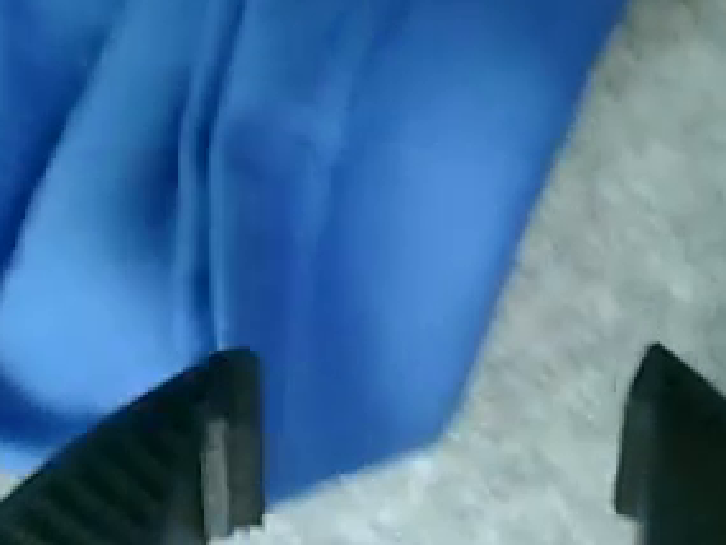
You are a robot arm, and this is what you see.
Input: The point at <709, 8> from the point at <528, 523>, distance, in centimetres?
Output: 9
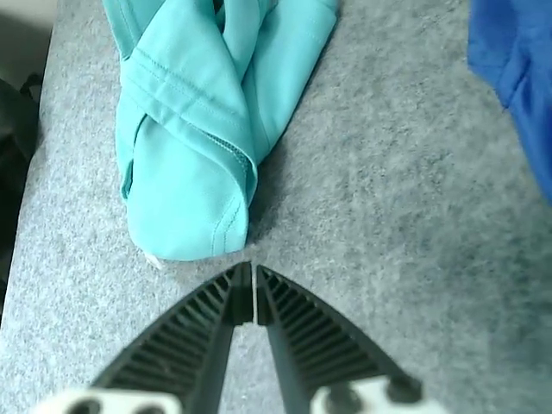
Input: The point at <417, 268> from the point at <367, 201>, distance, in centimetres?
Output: 4
